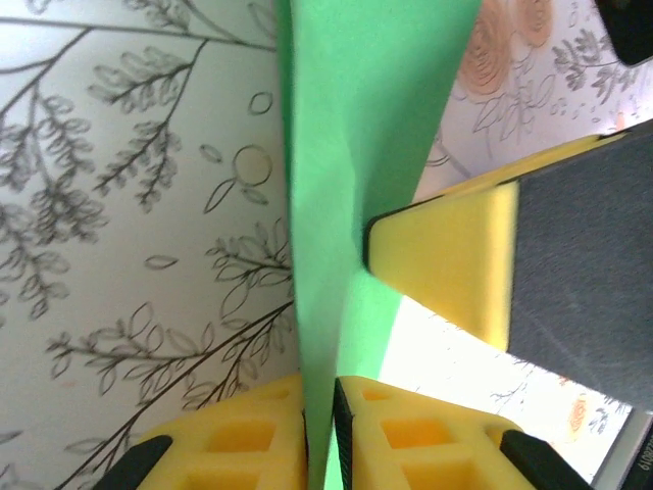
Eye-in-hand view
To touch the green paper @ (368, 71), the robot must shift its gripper 0.8 centimetres right, 6.7 centimetres up and 4.4 centimetres forward.
